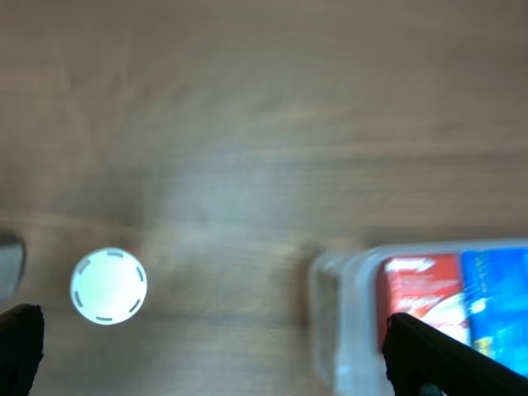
In the real world, how wide is the white cap at x=109, y=279? Tell me briefly.

1.4 in, roughly.

What distance separates the white cap at x=109, y=279 from the camera? Answer in a sentence.

The camera is 6.6 in from the white cap at x=109, y=279.

how far away is the white cap at x=109, y=279 from the container at x=344, y=270
Answer in a sentence.

My estimate is 9.4 in.

